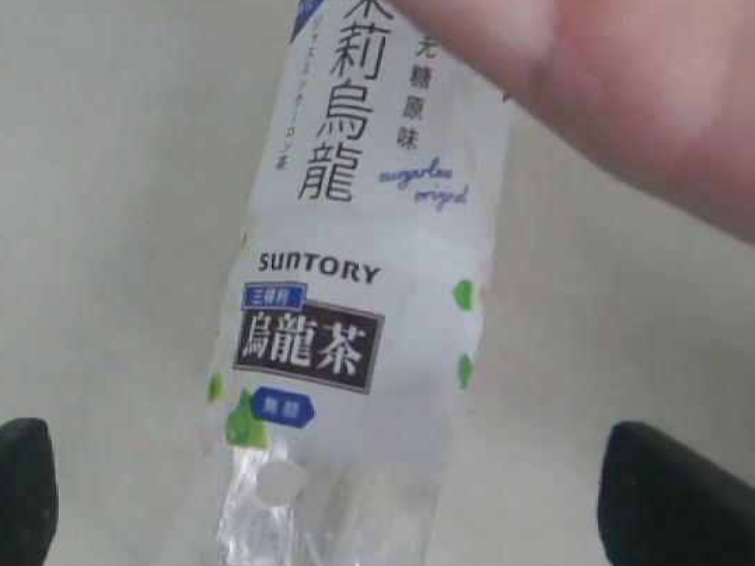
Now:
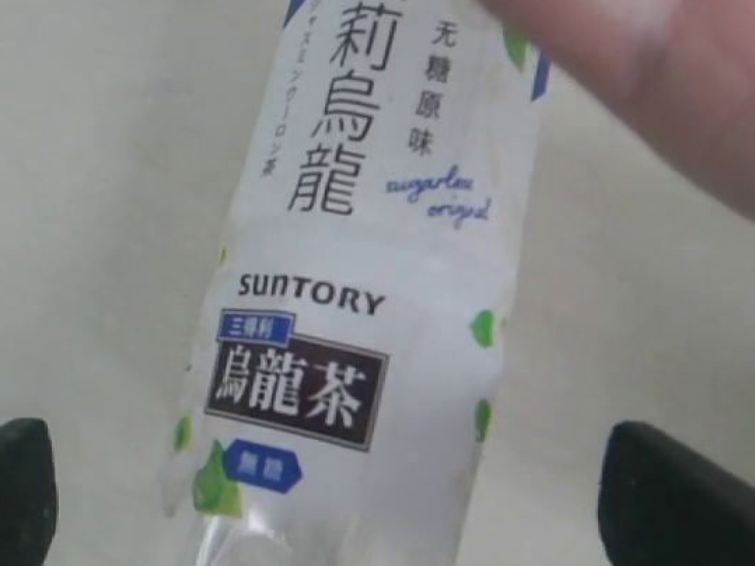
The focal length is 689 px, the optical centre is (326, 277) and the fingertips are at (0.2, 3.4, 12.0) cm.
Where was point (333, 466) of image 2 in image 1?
[340, 406]
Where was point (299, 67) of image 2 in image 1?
[304, 78]
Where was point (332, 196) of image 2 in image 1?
[335, 186]
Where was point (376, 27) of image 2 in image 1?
[368, 43]
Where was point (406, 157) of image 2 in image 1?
[396, 152]
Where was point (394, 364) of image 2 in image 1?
[388, 324]
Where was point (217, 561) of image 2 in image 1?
[248, 482]
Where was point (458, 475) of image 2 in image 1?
[445, 415]
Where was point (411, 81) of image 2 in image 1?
[398, 88]
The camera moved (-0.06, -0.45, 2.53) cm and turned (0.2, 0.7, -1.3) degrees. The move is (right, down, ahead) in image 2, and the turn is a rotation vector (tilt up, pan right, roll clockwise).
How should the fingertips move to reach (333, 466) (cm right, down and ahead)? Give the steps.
In image 1: (340, 406)
Lens distortion: small
With the camera's turn undone = (340, 406) rotated by (-0.2, -0.7, 1.3) degrees = (329, 409)
Parallax in y = 409 - 466 = -57 px
Pixels from centre = 409 - 277 = 132 px
Depth = (focal length * move down - pixels from centre * move ahead) / parallax = (689 * (-0.45) - 132 * 2.53) / (-57) = (-310.05 - 333.96) / (-57) = -644.01 / (-57) = 11.3 cm
Right of the camera = (x - centre x) * depth / focal length = (333 - 326) * 11.3 / 689 = 0.1 cm
Down from the camera = (y - centre y) * depth / focal length = (466 - 277) * 11.3 / 689 = 3.1 cm
Offset = (right, down, depth) - fingertips = (0.1, 3.1, 11.3) - (0.2, 3.4, 12.0) = (-0.1, -0.3, -0.7) cm
Would closing now pinch that exact spot? yes
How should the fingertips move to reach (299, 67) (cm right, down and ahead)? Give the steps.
In image 1: (304, 78)
Lens distortion: small
With the camera's turn undone = (304, 78) rotated by (-0.2, -0.7, 1.3) degrees = (300, 80)
Parallax in y = 80 - 67 = 13 px
Pixels from centre = 80 - 277 = -197 px
Depth = (focal length * move down - pixels from centre * move ahead) / parallax = (689 * (-0.45) - (-197) * 2.53) / 13 = (-310.05 - (-498.41)) / 13 = 188.36 / 13 = 14.5 cm
Right of the camera = (x - centre x) * depth / focal length = (299 - 326) * 14.5 / 689 = -0.6 cm
Down from the camera = (y - centre y) * depth / focal length = (67 - 277) * 14.5 / 689 = -4.4 cm
Offset = (right, down, depth) - fingertips = (-0.6, -4.4, 14.5) - (0.2, 3.4, 12.0) = (-0.8, -7.8, 2.5) cm
Would closing now pinch that exact spot? no
